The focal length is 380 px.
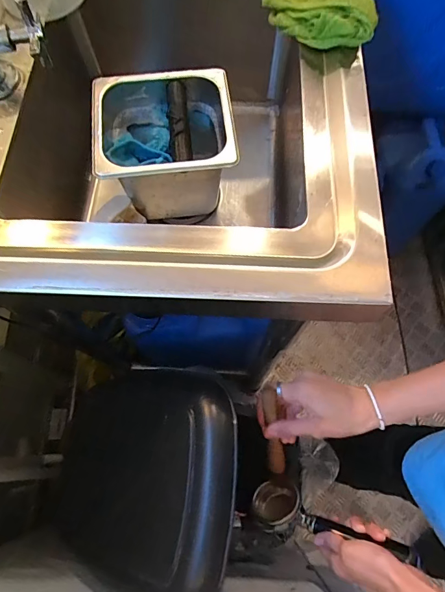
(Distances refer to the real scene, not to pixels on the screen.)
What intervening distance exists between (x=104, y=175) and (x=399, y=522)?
1.081 m

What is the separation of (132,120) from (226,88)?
0.139 meters

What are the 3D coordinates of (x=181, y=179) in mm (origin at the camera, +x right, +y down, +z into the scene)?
(-53, -149, 492)

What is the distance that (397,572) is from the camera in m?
0.405

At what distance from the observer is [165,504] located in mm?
833

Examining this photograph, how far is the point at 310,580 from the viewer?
0.539 metres

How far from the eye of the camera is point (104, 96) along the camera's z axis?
1.627 feet

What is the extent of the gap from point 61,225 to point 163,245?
10.2 centimetres

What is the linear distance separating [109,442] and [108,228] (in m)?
0.703

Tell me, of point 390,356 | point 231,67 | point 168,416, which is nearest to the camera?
point 231,67

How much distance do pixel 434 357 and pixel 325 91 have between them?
0.977m

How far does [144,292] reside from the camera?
1.097ft

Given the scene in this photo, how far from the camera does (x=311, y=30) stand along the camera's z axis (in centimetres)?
42.7

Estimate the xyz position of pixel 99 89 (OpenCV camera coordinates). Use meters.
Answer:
(-0.157, -0.265, 0.490)

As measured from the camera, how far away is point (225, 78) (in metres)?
0.499

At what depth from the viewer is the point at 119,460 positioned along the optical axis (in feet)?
2.919

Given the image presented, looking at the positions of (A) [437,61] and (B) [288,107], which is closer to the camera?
(B) [288,107]

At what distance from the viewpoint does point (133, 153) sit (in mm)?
501

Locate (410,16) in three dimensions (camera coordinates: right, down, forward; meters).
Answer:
(0.323, -0.480, 0.658)

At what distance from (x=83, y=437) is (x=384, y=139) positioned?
1.047 metres

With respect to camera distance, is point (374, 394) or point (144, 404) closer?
point (374, 394)

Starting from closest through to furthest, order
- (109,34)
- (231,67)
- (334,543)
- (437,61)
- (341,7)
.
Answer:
1. (341,7)
2. (334,543)
3. (109,34)
4. (231,67)
5. (437,61)

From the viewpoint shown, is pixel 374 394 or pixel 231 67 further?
pixel 231 67
